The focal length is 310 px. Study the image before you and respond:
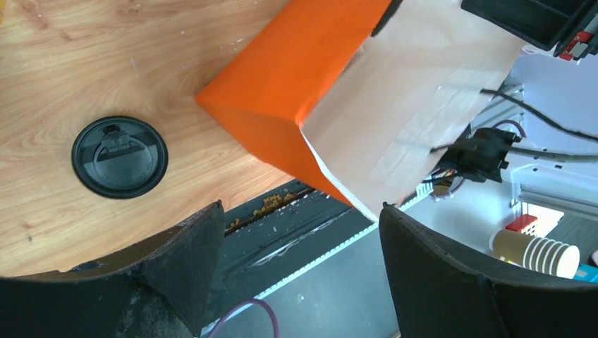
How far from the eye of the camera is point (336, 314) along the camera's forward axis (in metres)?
0.574

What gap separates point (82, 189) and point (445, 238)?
39.2 cm

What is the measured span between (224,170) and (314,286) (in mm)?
269

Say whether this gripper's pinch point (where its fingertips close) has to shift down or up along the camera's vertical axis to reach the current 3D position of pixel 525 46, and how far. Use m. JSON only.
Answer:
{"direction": "up", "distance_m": 0.120}

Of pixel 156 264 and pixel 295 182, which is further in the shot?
pixel 295 182

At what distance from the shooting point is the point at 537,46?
0.754 ft

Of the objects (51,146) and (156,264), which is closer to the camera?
(156,264)

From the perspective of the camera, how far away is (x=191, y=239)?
0.332 ft

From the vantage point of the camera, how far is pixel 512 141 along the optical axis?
18.83 inches

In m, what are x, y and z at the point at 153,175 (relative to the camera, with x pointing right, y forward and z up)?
(-0.179, 0.359, -0.004)

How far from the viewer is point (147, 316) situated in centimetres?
7.3

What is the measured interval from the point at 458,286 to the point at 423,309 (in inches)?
0.96

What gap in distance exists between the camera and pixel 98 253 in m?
0.369

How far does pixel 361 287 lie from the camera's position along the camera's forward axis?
0.593 meters

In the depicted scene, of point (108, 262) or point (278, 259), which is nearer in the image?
point (108, 262)

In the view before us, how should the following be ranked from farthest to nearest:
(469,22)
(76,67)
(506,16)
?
(76,67)
(469,22)
(506,16)

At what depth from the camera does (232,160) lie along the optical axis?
0.426m

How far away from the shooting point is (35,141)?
1.050ft

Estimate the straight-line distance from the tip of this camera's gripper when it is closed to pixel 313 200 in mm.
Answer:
357

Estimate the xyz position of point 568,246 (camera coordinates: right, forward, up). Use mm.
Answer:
(578, 659, -164)

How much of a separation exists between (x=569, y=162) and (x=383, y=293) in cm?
39.4

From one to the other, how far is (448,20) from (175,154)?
1.129ft

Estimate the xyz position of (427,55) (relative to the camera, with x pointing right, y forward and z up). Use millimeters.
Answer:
(129, 318, 122)

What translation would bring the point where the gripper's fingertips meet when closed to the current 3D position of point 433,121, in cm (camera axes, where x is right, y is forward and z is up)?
(12.2, 13.5, 6.5)

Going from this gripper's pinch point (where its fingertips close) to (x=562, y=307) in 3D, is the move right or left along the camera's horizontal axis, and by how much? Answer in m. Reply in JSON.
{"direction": "right", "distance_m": 0.041}

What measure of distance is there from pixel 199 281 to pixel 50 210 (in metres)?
0.336

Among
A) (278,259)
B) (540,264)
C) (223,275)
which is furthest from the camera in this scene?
(540,264)
